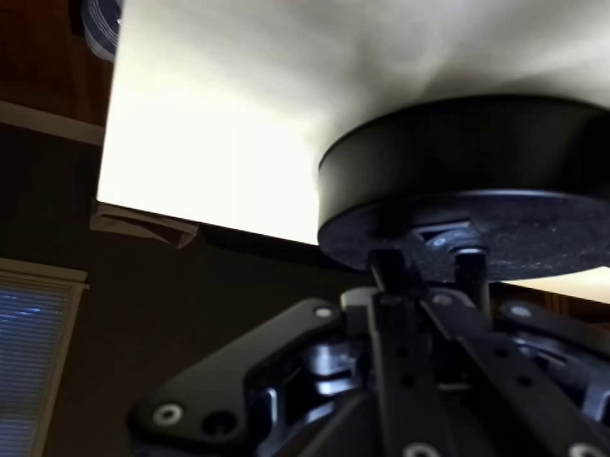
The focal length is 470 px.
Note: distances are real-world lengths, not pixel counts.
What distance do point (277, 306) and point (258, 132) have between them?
7.511ft

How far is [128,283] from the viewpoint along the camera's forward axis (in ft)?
7.049

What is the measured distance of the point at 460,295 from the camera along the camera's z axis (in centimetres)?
13.1

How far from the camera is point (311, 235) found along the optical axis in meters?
0.297

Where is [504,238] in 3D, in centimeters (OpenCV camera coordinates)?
(7.3, 0.4, 17.2)

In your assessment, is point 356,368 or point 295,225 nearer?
point 356,368

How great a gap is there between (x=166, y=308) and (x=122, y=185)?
208.3 cm

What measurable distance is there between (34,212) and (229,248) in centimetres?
87.9

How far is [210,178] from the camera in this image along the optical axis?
22.4cm

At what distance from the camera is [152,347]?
2.161m

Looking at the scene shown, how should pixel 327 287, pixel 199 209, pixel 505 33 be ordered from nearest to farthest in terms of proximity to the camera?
pixel 505 33, pixel 199 209, pixel 327 287

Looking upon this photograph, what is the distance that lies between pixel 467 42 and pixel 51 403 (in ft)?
7.559

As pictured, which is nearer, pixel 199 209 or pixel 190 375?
pixel 190 375

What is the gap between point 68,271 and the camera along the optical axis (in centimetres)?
205.4

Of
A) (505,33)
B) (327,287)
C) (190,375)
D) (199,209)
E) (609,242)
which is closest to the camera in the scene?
(190,375)

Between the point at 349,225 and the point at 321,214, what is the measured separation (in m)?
0.017

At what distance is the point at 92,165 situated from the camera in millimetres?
2128

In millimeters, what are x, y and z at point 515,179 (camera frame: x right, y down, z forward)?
(61, -14, 136)

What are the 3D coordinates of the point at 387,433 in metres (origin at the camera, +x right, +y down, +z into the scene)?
(0.013, 0.032, 0.072)

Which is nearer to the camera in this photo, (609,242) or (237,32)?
(237,32)

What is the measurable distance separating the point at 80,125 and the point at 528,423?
7.497 feet

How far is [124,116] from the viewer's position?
17.5 centimetres

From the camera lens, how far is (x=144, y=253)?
2.190 meters
